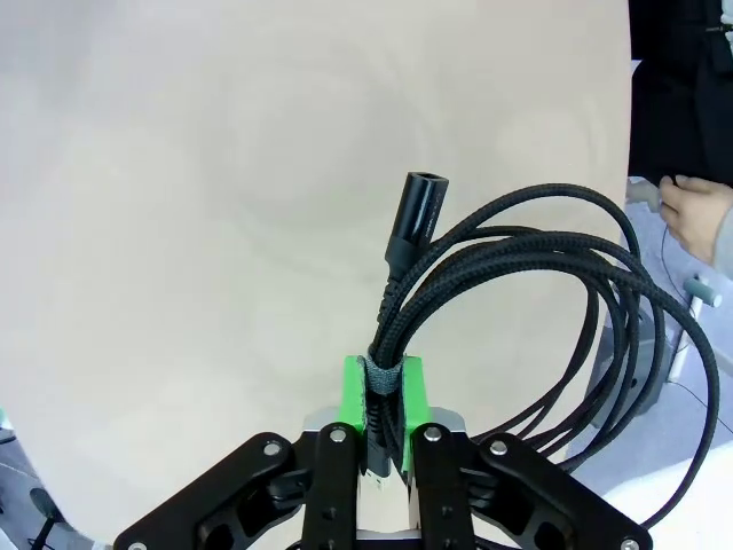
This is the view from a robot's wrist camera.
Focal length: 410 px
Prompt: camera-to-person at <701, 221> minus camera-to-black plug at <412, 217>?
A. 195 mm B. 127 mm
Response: A

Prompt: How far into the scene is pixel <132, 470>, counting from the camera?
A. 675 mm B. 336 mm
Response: B

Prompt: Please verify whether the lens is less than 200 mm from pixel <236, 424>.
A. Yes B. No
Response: B

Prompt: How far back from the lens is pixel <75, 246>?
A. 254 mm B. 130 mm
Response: A

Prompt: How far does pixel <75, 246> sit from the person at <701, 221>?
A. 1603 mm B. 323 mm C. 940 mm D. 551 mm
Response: D

